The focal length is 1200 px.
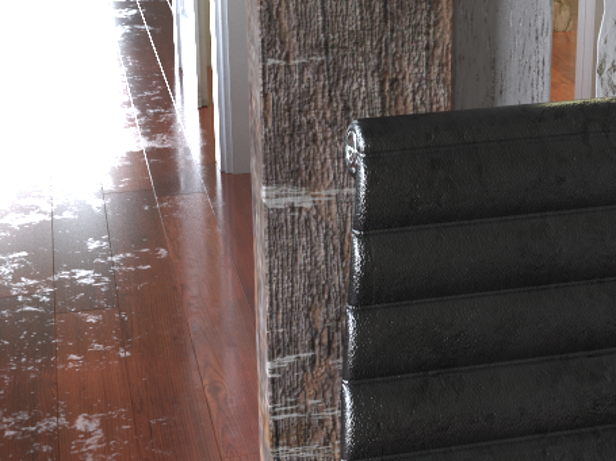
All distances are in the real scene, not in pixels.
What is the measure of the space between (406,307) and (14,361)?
1.89 m

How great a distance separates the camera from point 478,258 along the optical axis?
817 millimetres

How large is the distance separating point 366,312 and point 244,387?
1677 mm

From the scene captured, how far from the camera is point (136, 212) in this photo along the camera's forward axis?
328 centimetres

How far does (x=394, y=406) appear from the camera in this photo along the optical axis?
2.73 feet

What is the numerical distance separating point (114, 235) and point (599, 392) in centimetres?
239

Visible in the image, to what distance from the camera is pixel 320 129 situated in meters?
1.08

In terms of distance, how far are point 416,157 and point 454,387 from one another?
163 millimetres

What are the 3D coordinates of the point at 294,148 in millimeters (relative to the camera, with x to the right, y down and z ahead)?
(-12, -74, 1084)

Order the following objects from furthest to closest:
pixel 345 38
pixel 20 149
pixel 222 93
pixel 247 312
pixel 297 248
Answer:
pixel 20 149, pixel 222 93, pixel 247 312, pixel 297 248, pixel 345 38

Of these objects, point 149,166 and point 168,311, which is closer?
point 168,311

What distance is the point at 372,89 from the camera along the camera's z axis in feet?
3.54

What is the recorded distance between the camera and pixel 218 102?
3.47 metres

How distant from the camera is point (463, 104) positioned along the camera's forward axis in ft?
3.77

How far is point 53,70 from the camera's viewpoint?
15.0 ft

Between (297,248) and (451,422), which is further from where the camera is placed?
(297,248)

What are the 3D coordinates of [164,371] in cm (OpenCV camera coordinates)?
(-30, 28, 253)

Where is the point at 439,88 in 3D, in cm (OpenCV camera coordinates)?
(12, -13, 109)

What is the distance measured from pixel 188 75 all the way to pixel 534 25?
3.26 metres

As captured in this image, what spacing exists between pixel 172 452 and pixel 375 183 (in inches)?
61.7

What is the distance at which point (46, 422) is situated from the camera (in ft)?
7.74

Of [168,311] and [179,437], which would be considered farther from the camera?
[168,311]

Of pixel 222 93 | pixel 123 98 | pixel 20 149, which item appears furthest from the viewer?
pixel 123 98
